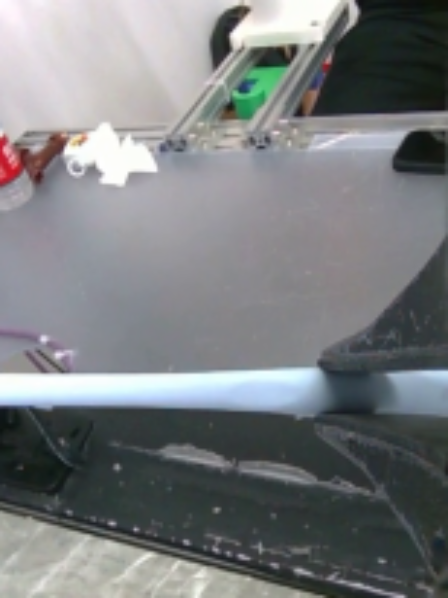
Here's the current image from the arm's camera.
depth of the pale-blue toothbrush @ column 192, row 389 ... 12.7 centimetres
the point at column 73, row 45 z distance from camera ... 131.4 centimetres
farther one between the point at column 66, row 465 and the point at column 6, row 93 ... the point at column 6, row 93
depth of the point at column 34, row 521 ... 43.6 centimetres
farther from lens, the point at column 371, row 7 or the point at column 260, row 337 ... the point at column 371, row 7
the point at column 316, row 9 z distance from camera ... 94.1 centimetres
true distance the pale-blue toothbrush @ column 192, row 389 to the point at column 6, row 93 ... 114.3 centimetres
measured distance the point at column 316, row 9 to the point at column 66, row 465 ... 79.4 centimetres
